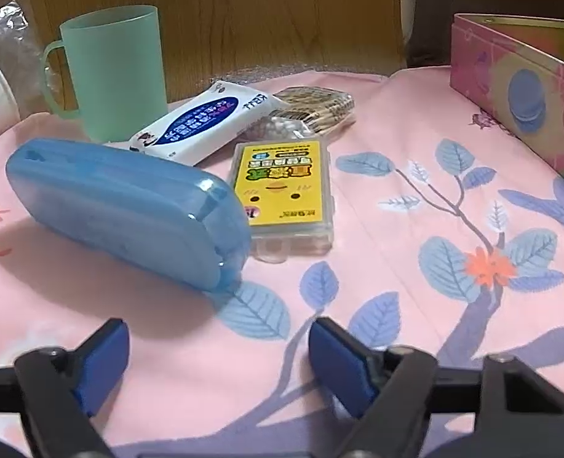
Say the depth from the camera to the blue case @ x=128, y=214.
Around 6.9in.

